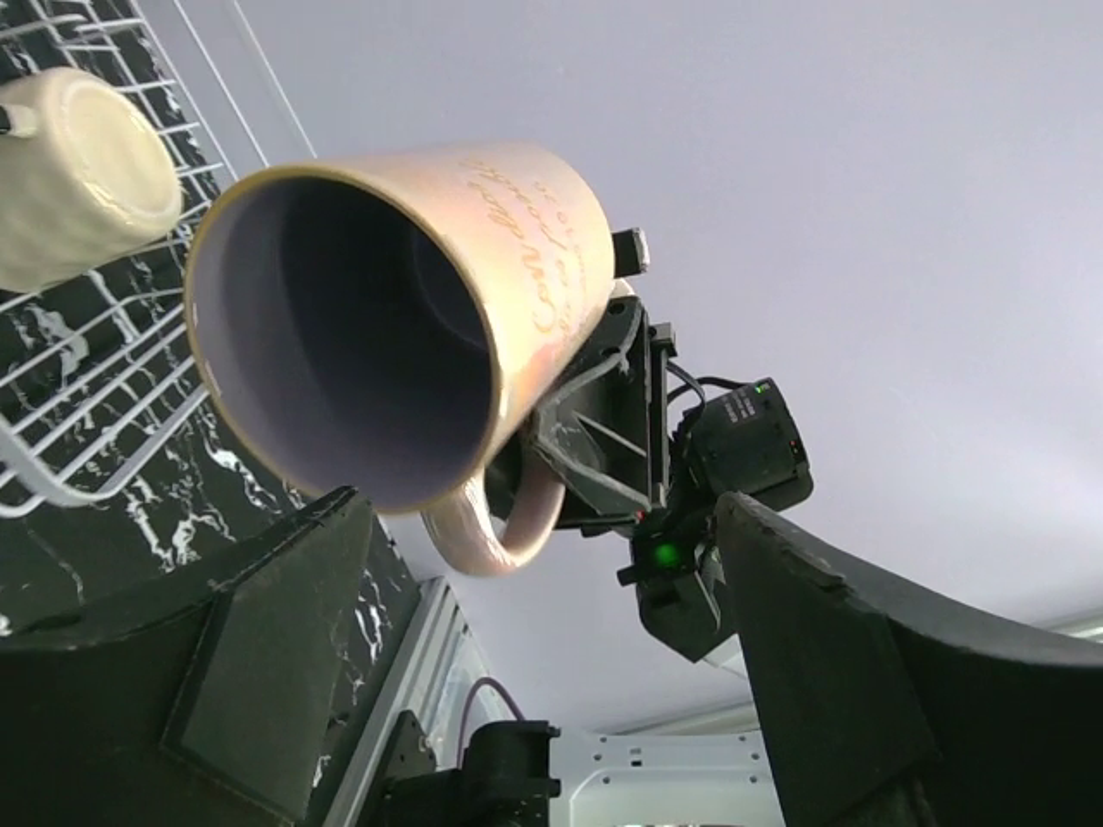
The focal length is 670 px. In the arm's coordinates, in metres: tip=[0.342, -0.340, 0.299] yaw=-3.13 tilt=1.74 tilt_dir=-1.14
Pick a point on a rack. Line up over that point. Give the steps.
Rack: at (105, 336)
Spot straight below the gripper: left of the picture
Offset right in the picture ≈ -0.064 m (as if seen from straight overhead; perspective puts the point's pixel right of the landing spot)
Offset up in the picture ≈ 0.281 m
Picture right, in the arm's axes = (cos(yaw), sin(yaw)) = (cos(-3.13), sin(-3.13)) = (-1.000, -0.012)
Picture up, in the arm's axes = (-sin(yaw), cos(yaw)) = (0.012, -1.000)
Move = offset right × picture right + offset up × picture up = -0.064 × (-1.000, -0.012) + 0.281 × (0.012, -1.000) = (0.067, -0.280) m
New position = tip + move = (0.342, -0.340) + (0.067, -0.280) = (0.409, -0.620) m
Distance to move = √(0.067² + (-0.280)²) = 0.288 m
Already lined up (within 0.02 m)? 0.288 ≥ 0.02, so no
